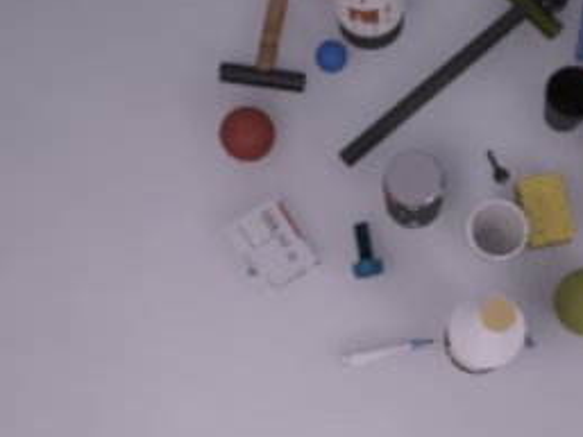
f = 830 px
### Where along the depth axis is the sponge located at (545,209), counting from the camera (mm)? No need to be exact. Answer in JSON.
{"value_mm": 985}

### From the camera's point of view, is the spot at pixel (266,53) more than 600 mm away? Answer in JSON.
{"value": true}

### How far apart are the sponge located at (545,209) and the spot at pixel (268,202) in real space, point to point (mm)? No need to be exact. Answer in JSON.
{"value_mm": 343}

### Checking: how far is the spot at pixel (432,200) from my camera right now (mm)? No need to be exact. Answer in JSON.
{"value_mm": 933}

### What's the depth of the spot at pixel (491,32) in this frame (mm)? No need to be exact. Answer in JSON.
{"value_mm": 1057}

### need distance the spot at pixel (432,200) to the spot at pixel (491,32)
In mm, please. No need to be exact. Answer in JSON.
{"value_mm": 272}

